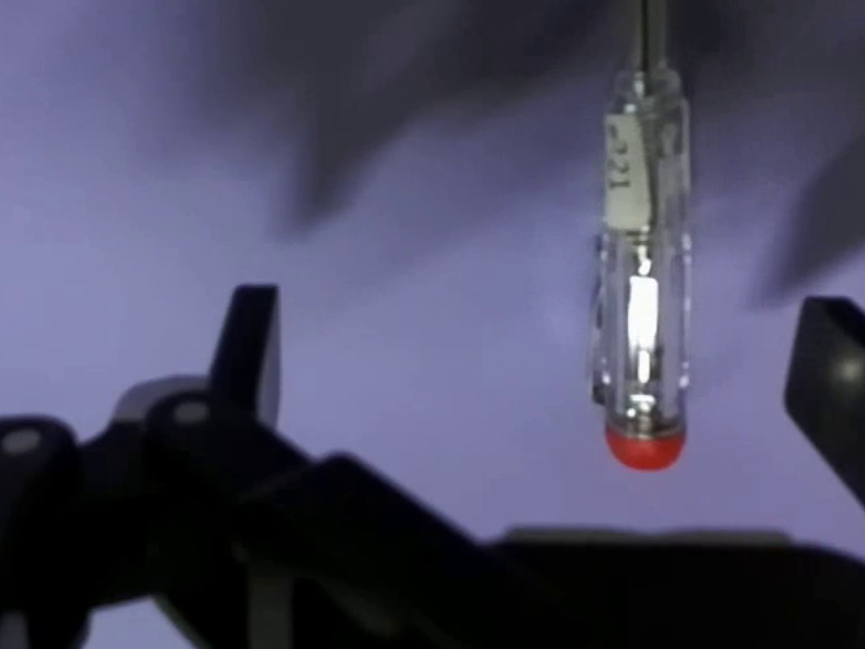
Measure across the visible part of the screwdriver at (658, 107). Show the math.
Physical size ≈ 1.4 cm
Edge pixels: (610, 107), (688, 107)
Size in the image = 688 − 610 = 78 px
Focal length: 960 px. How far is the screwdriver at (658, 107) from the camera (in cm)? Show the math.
Depth = focal length × physical size ÷ size in the image = 960 × 1.4 ÷ 78 = 17.2 cm
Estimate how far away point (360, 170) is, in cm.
18.2
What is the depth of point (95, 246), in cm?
19.7
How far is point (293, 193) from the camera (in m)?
0.186
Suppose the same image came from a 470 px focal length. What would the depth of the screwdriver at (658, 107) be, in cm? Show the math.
Depth = focal length × physical size ÷ size in the image = 470 × 1.4 ÷ 78 = 8.4 cm
